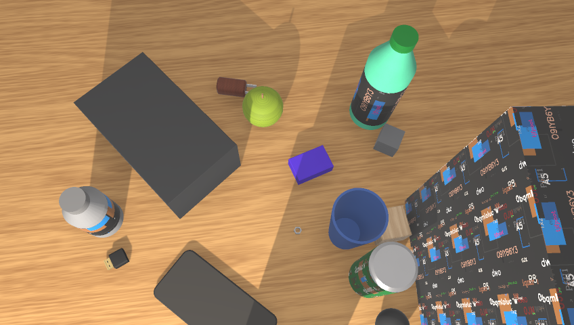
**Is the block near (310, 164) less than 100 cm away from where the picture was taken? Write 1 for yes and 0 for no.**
1

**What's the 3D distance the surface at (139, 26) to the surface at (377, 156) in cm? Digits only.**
43.5

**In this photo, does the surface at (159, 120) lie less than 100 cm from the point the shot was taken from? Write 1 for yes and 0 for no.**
1

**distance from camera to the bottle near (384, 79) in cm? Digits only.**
53.1

